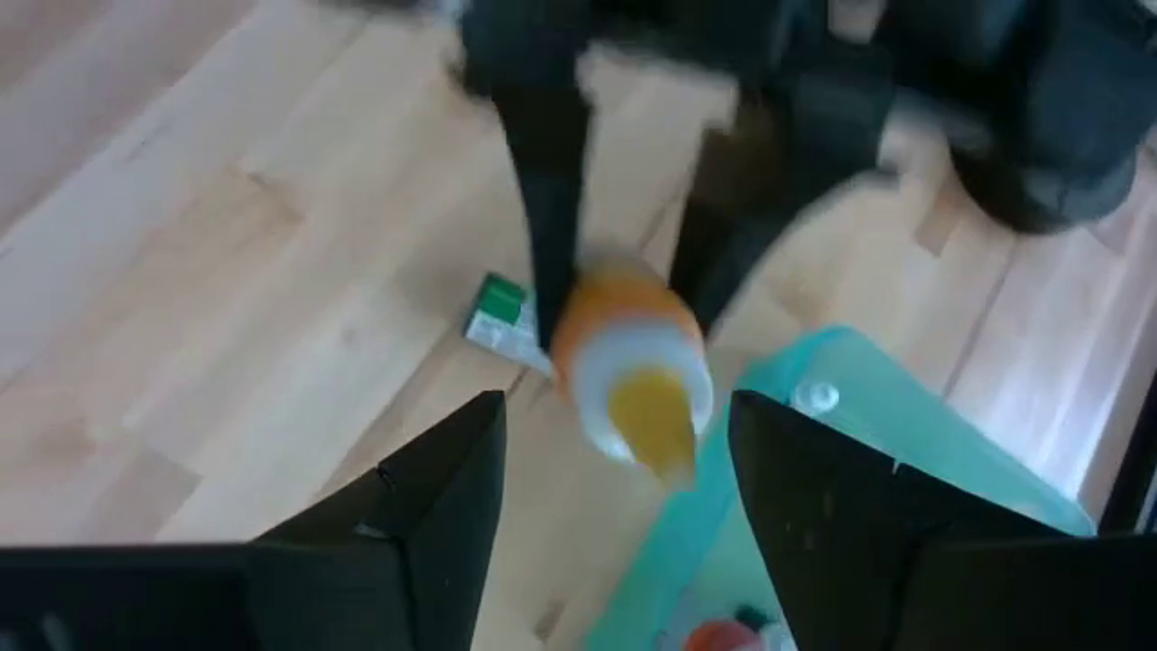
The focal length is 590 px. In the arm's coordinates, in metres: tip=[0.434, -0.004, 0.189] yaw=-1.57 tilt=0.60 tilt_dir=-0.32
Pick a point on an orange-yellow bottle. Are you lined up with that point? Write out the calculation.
Orange-yellow bottle: pixel (633, 377)
Where the gripper would land, going straight down: (634, 424)
Gap right in the picture ≈ 0.000 m
Gap up in the picture ≈ 0.008 m
Picture right, in the arm's axes = (cos(yaw), sin(yaw)) = (cos(-1.57), sin(-1.57)) = (0.001, -1.000)
Picture up, in the arm's axes = (-sin(yaw), cos(yaw)) = (1.000, 0.001)
Move = gap right * picture right + gap up * picture up = 0.000 * (0.001, -1.000) + 0.008 * (1.000, 0.001) = (0.008, 0.000) m
Goal = tip + move = (0.434, -0.004) + (0.008, 0.000) = (0.442, -0.004) m
Distance to move = sqrt(0.008^2 + 0.000^2) = 0.008 m
Lined up (within 0.02 m)? 0.008 < 0.02, so yes
